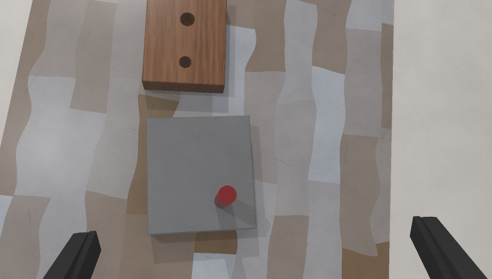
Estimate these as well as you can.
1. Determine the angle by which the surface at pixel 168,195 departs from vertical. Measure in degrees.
90 deg.
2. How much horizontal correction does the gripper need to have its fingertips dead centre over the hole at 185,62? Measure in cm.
11 centimeters.
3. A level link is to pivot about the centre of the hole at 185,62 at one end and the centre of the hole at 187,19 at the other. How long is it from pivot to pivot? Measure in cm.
3 centimeters.
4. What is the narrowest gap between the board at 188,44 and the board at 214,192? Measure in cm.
2 centimeters.
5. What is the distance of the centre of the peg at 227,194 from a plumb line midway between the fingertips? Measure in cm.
2 centimeters.
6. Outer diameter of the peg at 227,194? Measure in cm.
1 centimeter.
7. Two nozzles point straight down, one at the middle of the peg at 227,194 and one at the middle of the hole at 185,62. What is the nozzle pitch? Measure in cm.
9 centimeters.
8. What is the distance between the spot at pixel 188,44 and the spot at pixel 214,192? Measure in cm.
10 centimeters.
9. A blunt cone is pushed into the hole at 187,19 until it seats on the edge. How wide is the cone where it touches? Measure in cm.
1 centimeter.
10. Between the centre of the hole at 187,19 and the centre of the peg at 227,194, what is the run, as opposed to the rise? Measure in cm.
12 centimeters.
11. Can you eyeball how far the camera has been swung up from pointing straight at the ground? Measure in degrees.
14 deg.
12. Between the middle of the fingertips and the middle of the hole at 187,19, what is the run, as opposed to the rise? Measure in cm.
14 centimeters.
